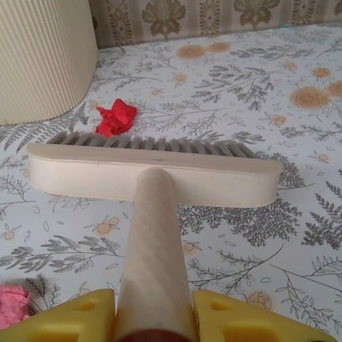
How far back from the spot at pixel column 278, row 169 is the red paper scrap seen at column 117, row 117 along the optical axis?
[A] 243 mm
[B] 168 mm
B
For this image, determine the depth of the brush seen at column 154, row 176.
[A] 92 mm
[B] 174 mm
B
So how far away from us is the spot at pixel column 263, row 74 in this picture?
[A] 426 mm
[B] 290 mm
A
what is distance of the spot at pixel column 125, row 235 to the camera
[A] 139 mm
[B] 284 mm
[C] 582 mm
B
How far would I have to move to get from the spot at pixel column 25, row 39 to the brush seen at column 154, row 176 in a straight line?
[A] 245 mm
[B] 438 mm
[C] 138 mm
A
